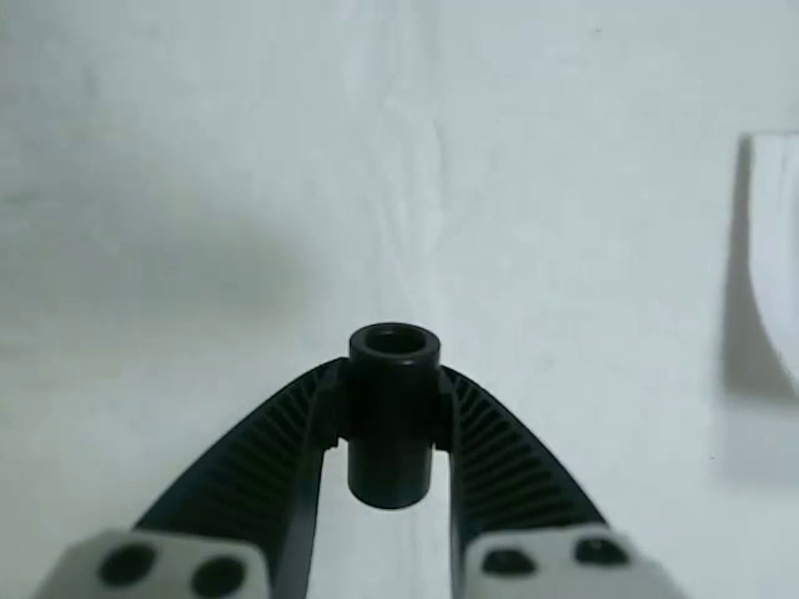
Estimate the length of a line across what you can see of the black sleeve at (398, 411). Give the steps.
True size ≈ 4.4 cm
Edges: (398, 323), (398, 508)
Apparent size = 508 - 323 = 185 px
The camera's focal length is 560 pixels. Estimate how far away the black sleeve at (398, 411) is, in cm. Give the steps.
Depth = focal length * true size / apparent size = 560 * 4.4 / 185 = 13.3 cm
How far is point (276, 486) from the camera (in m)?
0.091
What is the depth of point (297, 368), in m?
0.180
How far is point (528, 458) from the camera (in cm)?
10.1
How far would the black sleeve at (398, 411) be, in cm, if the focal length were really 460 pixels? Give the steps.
Depth = focal length * true size / apparent size = 460 * 4.4 / 185 = 10.9 cm
